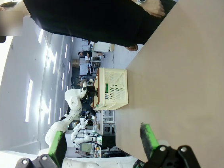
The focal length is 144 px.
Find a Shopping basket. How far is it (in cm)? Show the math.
Position in the image: (115, 90)
Endpoints: (99, 88), (127, 90)
Apparent size = √((127 − 99)² + (90 − 88)²) = 28 px
Physical size ≈ 17.5 cm
Distance from the camera = focal length × physical size / apparent size = 144 × 17.5 / 28 = 90.0 cm
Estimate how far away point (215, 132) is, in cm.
24.0
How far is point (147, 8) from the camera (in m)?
0.537
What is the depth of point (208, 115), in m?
0.270
